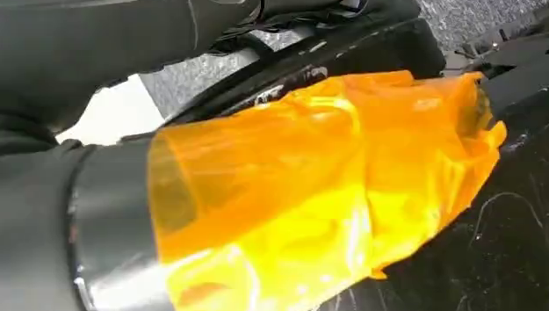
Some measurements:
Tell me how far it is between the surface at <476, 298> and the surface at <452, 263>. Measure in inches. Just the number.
0.2
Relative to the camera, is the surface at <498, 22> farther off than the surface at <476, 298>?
Yes
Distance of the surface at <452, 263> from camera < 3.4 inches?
Yes
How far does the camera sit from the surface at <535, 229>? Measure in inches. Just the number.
1.5
